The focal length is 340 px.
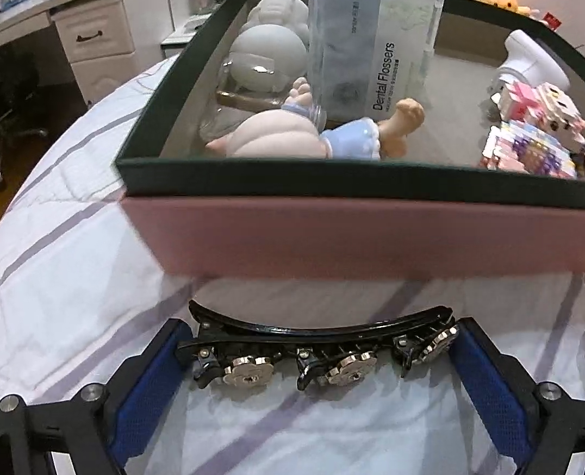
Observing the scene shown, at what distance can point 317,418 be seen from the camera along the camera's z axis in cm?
9.6

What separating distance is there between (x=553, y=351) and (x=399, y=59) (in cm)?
14.6

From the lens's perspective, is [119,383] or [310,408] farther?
[310,408]

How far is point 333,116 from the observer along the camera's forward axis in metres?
0.17

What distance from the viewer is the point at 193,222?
98 mm

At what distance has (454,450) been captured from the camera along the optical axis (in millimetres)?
85

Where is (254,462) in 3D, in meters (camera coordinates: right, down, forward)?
(-0.013, 0.070, 0.087)

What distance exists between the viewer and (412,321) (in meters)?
0.10

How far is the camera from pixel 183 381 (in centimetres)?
10.3

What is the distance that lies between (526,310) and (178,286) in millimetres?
142

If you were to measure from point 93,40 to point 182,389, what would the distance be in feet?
3.55

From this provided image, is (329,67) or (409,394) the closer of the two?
(409,394)

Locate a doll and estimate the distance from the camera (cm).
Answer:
(303,132), 11.6 cm

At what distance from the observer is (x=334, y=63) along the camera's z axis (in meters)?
0.14

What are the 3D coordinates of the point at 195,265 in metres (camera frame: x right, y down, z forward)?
(-0.036, 0.010, 0.119)

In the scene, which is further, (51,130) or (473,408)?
(51,130)

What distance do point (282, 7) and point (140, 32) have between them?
2.986ft

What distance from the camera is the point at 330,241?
103mm
